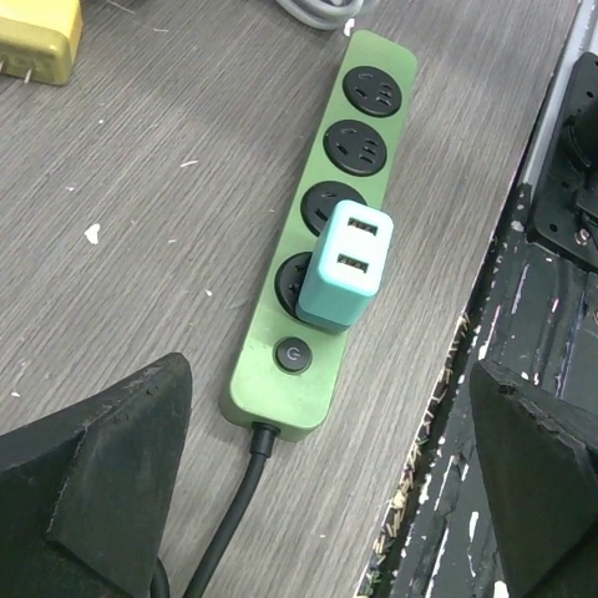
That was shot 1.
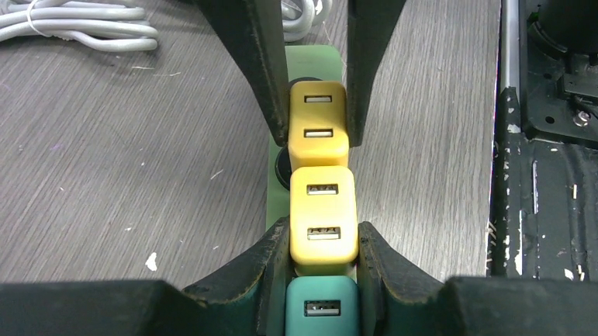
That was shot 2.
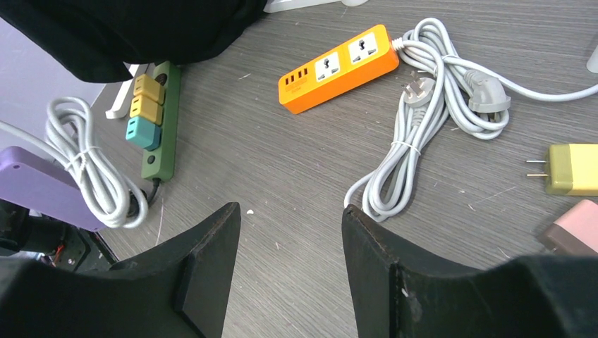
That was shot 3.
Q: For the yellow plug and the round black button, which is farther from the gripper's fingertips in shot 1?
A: The yellow plug
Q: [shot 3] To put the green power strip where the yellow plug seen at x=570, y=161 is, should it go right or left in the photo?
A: Right
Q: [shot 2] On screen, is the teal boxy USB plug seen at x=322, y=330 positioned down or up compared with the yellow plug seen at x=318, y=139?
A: Down
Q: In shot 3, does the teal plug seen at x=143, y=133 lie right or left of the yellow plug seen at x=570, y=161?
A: Left
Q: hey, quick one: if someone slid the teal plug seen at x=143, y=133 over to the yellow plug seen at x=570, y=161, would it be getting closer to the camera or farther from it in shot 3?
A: Closer
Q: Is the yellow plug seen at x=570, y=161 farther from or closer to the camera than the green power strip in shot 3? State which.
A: Closer
